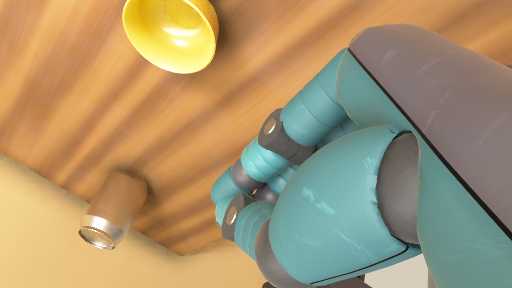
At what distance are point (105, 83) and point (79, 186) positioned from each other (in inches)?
10.12

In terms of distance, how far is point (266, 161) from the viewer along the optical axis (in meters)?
0.155

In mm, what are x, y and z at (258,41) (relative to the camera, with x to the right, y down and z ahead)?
(2, -87, 364)

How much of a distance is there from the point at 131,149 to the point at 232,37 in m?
0.239

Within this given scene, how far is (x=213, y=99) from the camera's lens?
43.2 cm

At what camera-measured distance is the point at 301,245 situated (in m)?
0.098

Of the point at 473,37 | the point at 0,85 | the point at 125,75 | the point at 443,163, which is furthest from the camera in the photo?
the point at 0,85

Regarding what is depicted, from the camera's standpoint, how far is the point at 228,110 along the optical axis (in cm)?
43.8

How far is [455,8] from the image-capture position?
298 mm

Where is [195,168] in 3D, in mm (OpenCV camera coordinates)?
(-75, 30, 533)

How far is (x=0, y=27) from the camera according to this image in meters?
0.439

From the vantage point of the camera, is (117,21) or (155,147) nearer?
(117,21)

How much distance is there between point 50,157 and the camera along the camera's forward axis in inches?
24.08

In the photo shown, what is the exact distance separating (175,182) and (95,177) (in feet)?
0.438

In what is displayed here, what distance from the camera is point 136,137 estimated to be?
0.518 meters

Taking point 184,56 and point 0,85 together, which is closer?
point 184,56

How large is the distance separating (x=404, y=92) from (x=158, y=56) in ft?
0.989

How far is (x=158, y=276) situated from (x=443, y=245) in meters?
0.712

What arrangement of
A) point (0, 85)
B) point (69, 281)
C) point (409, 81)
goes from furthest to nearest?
point (69, 281) → point (0, 85) → point (409, 81)

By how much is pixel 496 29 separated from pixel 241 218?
0.847 feet

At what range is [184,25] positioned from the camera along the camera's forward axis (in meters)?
0.364

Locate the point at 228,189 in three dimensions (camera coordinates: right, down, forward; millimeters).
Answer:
(-11, 18, 168)

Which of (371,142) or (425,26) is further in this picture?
(425,26)
